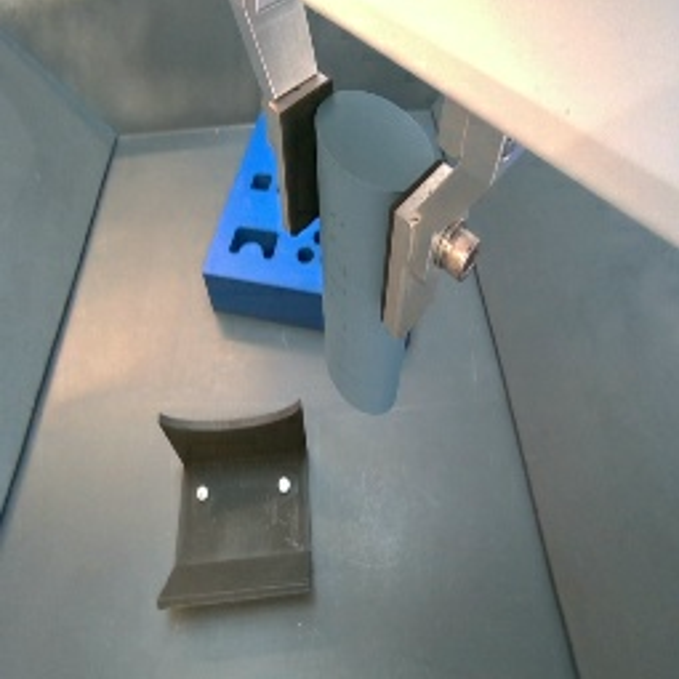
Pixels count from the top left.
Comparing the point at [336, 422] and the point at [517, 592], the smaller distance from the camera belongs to the point at [517, 592].
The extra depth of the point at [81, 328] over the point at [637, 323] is twelve centimetres.
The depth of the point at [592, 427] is thirty-six centimetres.
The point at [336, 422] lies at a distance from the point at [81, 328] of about thirty-one centimetres.
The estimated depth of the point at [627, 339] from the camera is thirty-five centimetres.
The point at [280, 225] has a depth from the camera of forty-seven centimetres.
